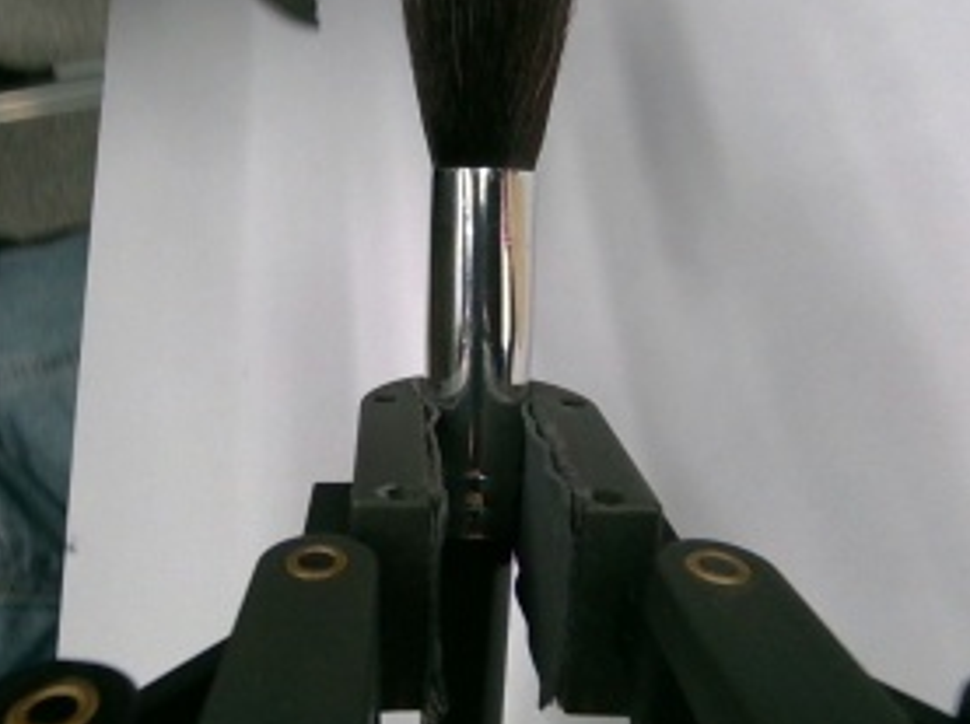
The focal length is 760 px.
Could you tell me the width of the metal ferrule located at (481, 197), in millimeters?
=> Around 12 mm.
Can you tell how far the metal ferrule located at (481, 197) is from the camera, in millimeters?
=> Around 89 mm.
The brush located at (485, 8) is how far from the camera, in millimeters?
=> Around 81 mm.
